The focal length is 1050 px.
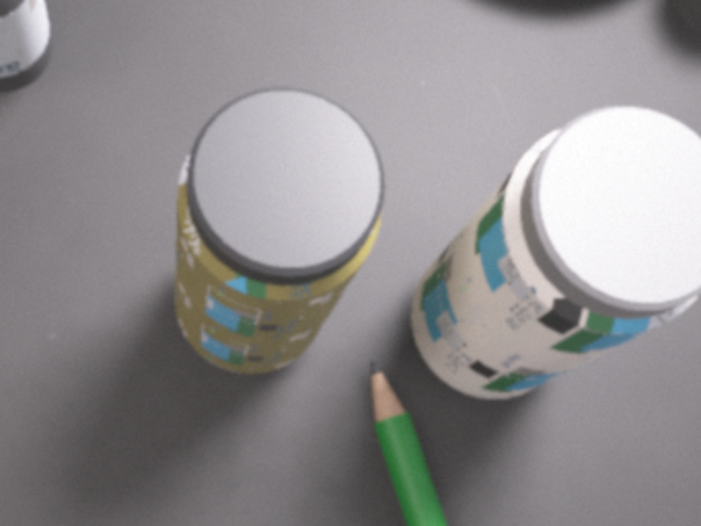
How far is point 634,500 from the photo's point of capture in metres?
0.451

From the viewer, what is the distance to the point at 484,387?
42.7 centimetres

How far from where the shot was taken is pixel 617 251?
31.2 centimetres

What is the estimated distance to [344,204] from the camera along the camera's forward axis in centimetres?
30.8

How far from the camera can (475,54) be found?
0.499 meters

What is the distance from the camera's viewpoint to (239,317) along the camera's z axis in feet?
1.131

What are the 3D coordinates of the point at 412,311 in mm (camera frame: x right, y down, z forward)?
(26, 21, 451)

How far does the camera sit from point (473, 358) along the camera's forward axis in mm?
401

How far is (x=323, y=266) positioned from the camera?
0.302 metres

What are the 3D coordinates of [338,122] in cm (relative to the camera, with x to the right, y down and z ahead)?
(-0.4, -4.1, 31.5)

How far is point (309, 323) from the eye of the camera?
36.3cm
